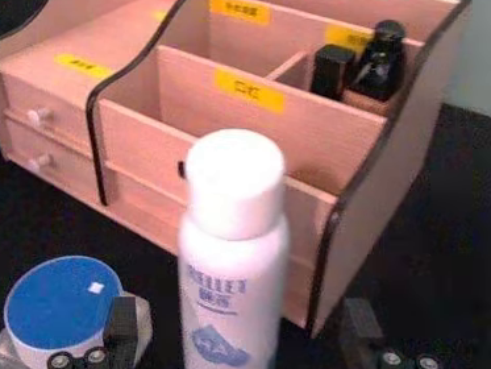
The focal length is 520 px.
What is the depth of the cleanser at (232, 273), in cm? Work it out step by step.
Actual span ≈ 4.1 cm
Endpoints: (178, 273), (284, 273)
Apparent span = 284 - 178 = 106 px
Distance = focal length · actual span / apparent span = 520 · 4.1 / 106 = 20.1 cm
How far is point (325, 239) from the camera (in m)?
0.238
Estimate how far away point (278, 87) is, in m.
0.301
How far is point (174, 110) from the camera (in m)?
0.364
